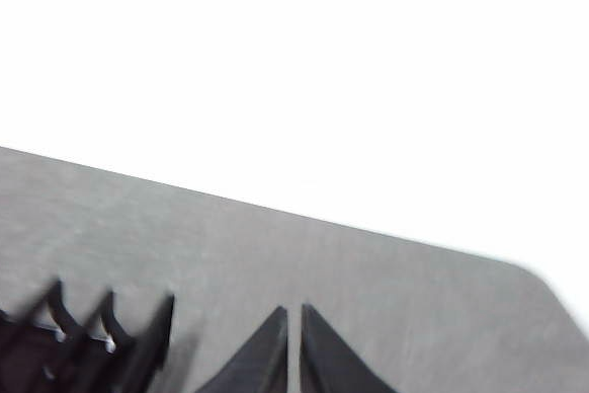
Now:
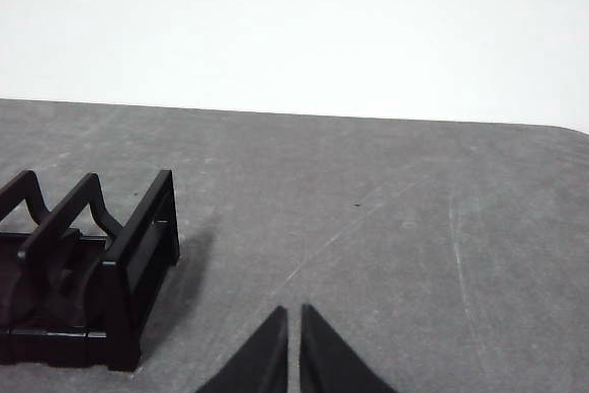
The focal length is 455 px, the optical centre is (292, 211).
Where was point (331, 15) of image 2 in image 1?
[333, 139]
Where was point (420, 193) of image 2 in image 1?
[382, 321]
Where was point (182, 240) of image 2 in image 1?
[171, 344]
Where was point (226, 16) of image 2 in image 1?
[243, 123]
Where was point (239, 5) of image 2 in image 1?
[256, 117]
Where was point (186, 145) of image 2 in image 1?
[188, 234]
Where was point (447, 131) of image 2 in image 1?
[419, 252]
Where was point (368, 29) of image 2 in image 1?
[363, 156]
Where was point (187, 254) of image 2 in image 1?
[173, 360]
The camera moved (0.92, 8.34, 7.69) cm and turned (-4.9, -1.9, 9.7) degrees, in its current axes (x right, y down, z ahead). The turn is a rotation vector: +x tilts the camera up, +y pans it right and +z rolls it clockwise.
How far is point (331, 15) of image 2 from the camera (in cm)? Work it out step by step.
In image 1: (333, 139)
Lens distortion: small
Corrected for the turn = (333, 139) rotated by (4.9, 1.9, -9.7) degrees = (333, 91)
Shift in y = 91 - 15 = 76 px
Pixels from centre = 91 - 211 = -120 px
Depth = (focal length * move down - pixels from centre * move ahead) / shift = (455 * 8.34 - (-120) * 7.69) / 76 = (3794.7 - (-922.8)) / 76 = 4717.5 / 76 = 62.1 cm
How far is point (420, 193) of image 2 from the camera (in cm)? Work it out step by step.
In image 1: (382, 321)
Lens distortion: small
Corrected for the turn = (382, 321) rotated by (4.9, 1.9, -9.7) degrees = (410, 264)
Shift in y = 264 - 193 = 71 px
Pixels from centre = 264 - 211 = 53 px
Depth = (focal length * move down - pixels from centre * move ahead) / shift = (455 * 8.34 - 53 * 7.69) / 71 = (3794.7 - 407.57) / 71 = 3387.13 / 71 = 47.7 cm
